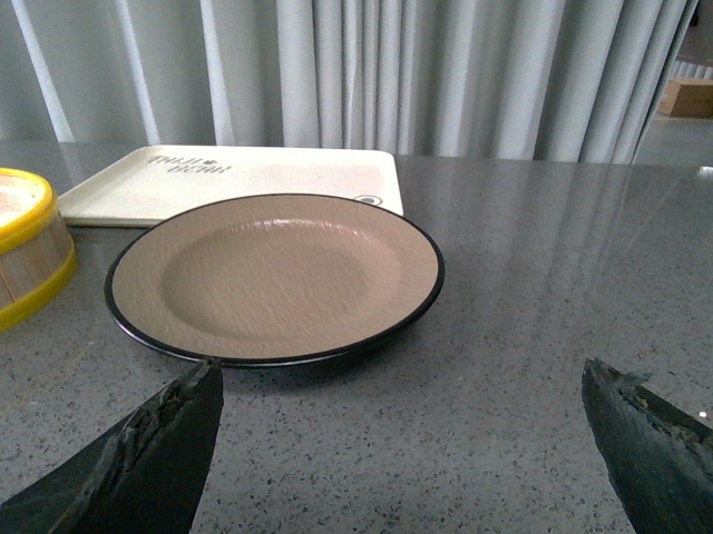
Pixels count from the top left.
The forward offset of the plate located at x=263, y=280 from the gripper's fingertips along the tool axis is 20.4 cm.
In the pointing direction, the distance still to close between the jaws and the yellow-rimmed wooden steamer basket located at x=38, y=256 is 21.0 cm.
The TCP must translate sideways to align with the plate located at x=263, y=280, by 7.8 cm left.
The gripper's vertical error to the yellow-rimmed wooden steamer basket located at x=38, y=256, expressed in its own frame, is 8.3 cm down.
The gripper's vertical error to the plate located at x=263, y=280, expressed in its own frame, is 10.0 cm down.
